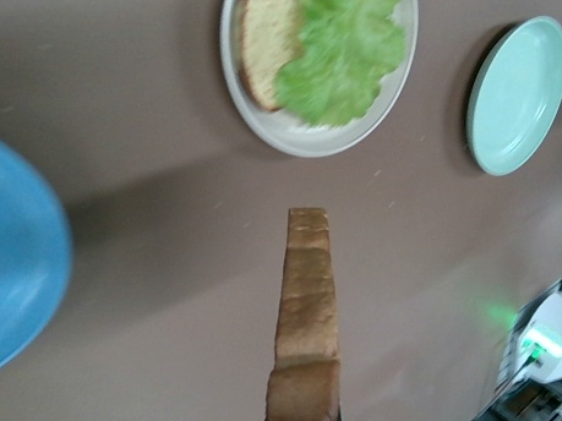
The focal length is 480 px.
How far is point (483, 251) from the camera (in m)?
0.774
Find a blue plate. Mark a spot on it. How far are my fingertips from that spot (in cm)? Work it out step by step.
Where the fingertips would meet: at (305, 414), depth: about 16.4 cm
Blue plate: at (520, 80), depth: about 63.4 cm
Ahead = object depth - fingertip depth = 63.4 - 16.4 = 47.0 cm
Right of the fingertips: about 25.9 cm
Down from the fingertips: about -27.1 cm
Straight-line distance = sqrt(ahead^2 + right^2 + down^2) = sqrt(47.0^2 + 25.9^2 + (-27.1)^2) = 60.1 cm
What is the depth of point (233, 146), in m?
0.412
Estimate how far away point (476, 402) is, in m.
1.034
